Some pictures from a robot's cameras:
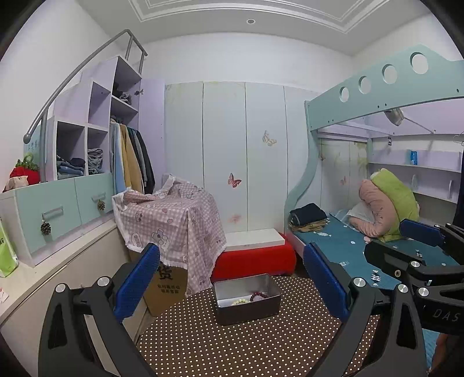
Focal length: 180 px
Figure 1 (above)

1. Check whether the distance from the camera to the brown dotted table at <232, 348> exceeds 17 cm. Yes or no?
yes
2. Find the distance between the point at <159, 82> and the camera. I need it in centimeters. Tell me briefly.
Estimated at 137 cm.
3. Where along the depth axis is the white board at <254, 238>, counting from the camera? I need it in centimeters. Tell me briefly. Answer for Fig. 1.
About 157 cm from the camera.
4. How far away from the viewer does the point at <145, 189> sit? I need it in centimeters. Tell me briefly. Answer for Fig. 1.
135 cm or so.
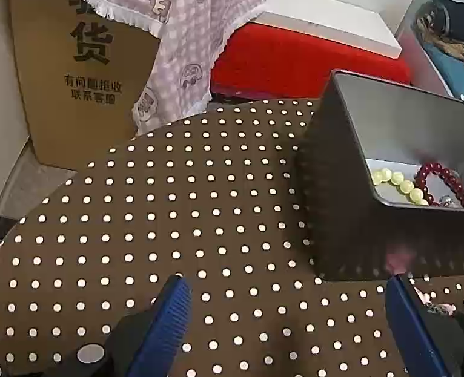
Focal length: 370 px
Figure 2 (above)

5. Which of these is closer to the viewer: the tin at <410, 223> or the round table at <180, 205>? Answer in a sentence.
Pretty sure it's the tin.
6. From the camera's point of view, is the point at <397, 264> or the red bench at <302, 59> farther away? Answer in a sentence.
It's the red bench at <302, 59>.
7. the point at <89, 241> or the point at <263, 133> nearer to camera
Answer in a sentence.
I'd say the point at <89, 241>.
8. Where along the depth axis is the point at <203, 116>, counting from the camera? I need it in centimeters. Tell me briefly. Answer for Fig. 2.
25 cm.
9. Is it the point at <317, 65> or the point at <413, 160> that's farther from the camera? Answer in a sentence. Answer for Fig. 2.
I think the point at <317, 65>.
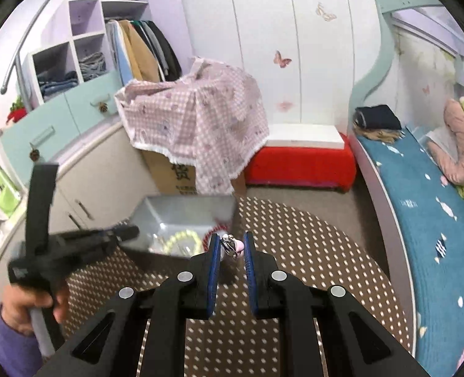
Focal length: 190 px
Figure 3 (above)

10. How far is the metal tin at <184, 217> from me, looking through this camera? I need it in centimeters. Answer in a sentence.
That's 29 cm.
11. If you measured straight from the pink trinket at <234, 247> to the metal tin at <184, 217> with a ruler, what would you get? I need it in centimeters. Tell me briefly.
Just about 18 cm.
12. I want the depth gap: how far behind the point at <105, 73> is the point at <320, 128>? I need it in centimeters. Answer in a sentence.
The point at <320, 128> is 47 cm farther back.
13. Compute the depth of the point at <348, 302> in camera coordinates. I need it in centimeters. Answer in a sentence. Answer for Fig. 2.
It's 18 cm away.
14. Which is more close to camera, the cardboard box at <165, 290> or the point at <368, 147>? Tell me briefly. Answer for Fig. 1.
the cardboard box at <165, 290>
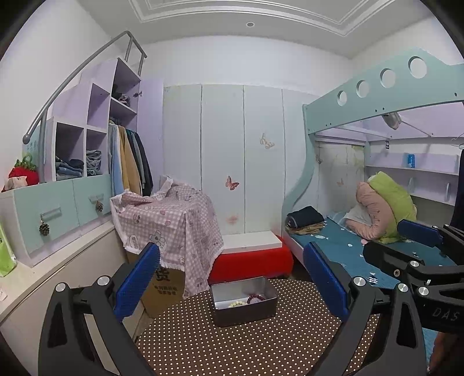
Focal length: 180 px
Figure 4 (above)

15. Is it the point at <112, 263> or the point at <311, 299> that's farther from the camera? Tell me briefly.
Probably the point at <112, 263>.
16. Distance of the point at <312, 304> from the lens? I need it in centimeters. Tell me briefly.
Looks like 37 cm.
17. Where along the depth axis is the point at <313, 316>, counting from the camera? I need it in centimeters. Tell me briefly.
33 cm, roughly.
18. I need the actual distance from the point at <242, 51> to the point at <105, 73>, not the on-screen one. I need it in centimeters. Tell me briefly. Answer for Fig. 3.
Best guess: 92 cm.
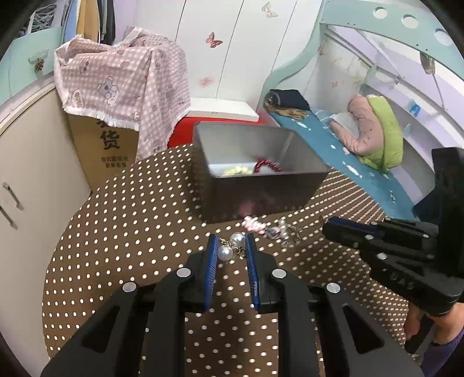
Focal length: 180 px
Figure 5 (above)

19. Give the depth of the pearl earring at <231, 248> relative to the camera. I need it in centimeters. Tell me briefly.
13 cm or so.
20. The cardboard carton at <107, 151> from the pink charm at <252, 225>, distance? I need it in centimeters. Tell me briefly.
About 84 cm apart.
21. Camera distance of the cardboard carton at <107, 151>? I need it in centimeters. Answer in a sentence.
That's 70 cm.
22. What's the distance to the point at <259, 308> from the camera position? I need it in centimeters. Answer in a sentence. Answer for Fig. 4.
The point at <259, 308> sits about 35 cm away.
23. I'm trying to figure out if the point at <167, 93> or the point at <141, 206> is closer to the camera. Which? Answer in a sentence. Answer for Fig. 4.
The point at <141, 206> is the nearer one.
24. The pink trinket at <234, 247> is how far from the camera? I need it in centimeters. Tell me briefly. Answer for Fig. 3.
About 13 cm from the camera.
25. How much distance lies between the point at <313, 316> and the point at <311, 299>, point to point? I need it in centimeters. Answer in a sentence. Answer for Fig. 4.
That's roughly 7 cm.
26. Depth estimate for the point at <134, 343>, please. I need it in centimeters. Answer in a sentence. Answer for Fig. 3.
The camera is 5 cm from the point at <134, 343>.
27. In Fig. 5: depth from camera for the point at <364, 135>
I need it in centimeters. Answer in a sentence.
I'd estimate 107 cm.
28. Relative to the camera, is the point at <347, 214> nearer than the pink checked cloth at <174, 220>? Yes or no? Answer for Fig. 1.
no
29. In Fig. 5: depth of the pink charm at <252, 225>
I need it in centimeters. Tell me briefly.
Estimated at 19 cm.
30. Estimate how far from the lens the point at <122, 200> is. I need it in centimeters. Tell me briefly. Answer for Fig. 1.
Roughly 89 cm.
